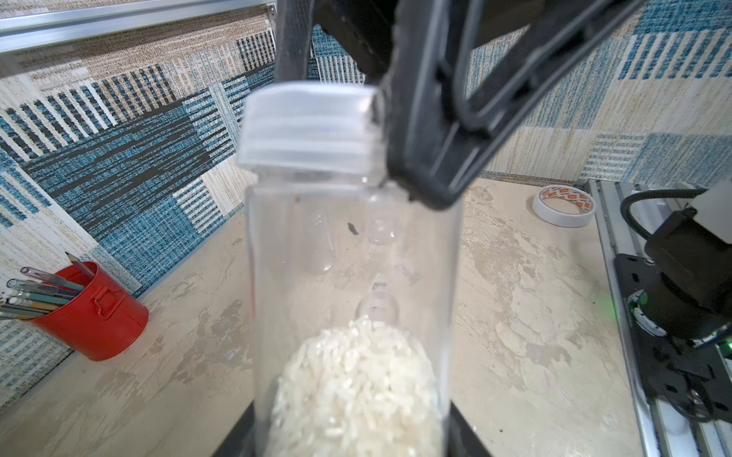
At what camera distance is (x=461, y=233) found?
0.463 m

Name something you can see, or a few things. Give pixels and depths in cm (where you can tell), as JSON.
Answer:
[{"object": "clear jar", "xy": [353, 245]}, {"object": "tape roll", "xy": [562, 202], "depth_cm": 48.7}]

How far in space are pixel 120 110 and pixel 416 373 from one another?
0.594 metres

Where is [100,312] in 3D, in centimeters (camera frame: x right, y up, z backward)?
(-36.4, -12.3, -36.7)

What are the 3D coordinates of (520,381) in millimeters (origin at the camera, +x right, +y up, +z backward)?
(195, -176, -299)

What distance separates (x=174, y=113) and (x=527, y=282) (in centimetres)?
68.8

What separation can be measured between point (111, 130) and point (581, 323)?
760 millimetres

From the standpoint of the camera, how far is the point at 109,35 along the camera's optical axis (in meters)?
0.405

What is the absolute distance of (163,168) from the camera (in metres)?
0.511

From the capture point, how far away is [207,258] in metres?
0.499

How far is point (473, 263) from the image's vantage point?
1.368 feet

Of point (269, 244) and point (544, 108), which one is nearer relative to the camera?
point (269, 244)

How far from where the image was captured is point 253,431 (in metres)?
0.066

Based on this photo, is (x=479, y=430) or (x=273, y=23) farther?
(x=273, y=23)

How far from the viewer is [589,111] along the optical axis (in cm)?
48.2

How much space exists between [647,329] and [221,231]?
0.682m

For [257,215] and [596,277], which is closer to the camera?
[257,215]

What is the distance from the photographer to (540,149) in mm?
553
